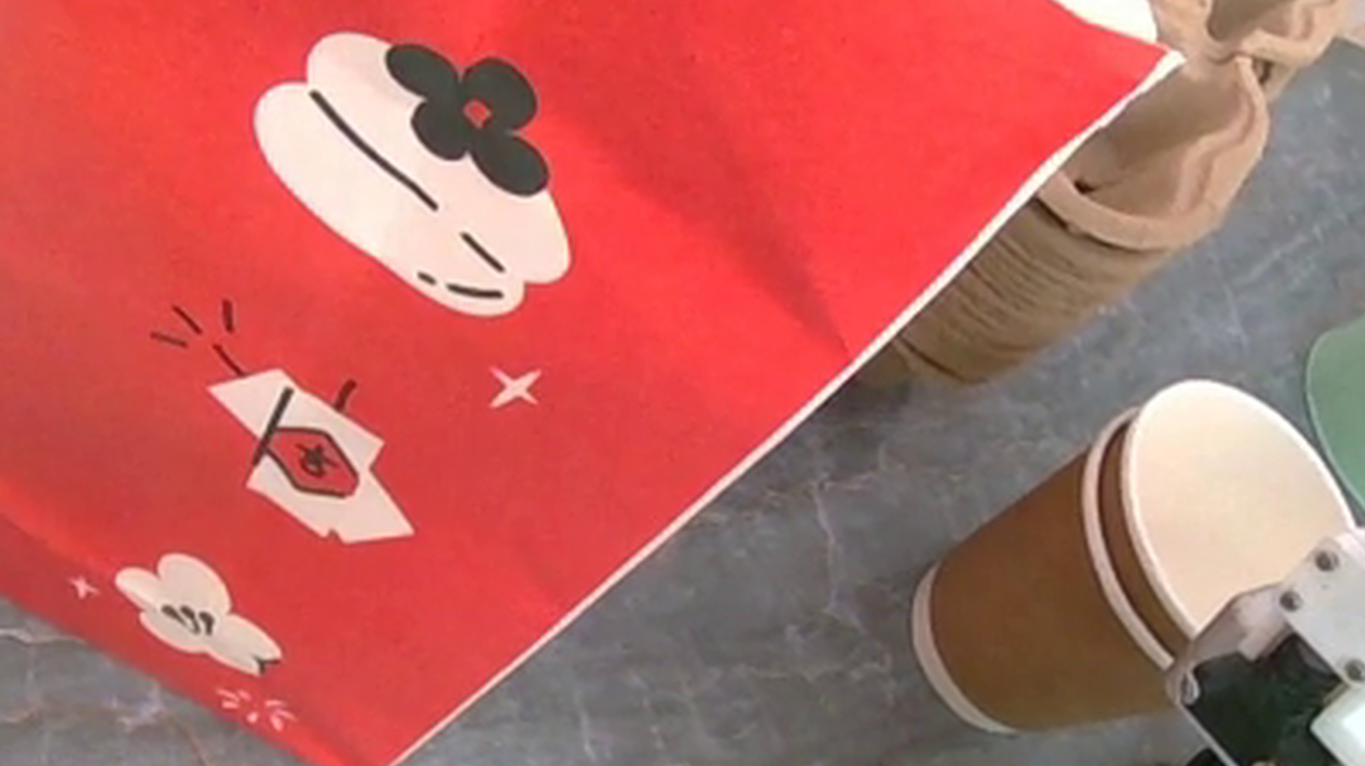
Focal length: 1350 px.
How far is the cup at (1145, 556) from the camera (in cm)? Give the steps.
Real size: about 12.7 cm
Opposite edges: (955, 710), (1299, 433)
Size in the image = sqrt((1299 - 955)^2 + (710 - 433)^2) = 442 px
Depth = focal length * real size / size in the image = 1350 * 12.7 / 442 = 38.8 cm
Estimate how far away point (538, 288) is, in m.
0.16
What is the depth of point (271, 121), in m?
0.16
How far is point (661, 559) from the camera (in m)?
0.40
